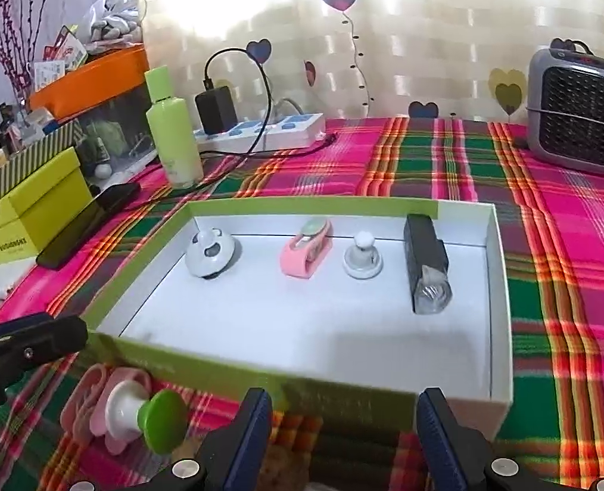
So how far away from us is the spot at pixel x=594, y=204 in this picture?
The depth is 25.7 centimeters.
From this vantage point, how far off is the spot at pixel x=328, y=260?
25.0 centimeters from the camera.
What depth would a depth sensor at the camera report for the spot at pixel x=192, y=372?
Looks like 16.8 centimeters.
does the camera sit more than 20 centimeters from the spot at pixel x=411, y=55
yes
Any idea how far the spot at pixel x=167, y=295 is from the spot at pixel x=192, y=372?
Looks like 10.3 centimeters.
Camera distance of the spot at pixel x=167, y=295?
About 25.7 centimeters from the camera.
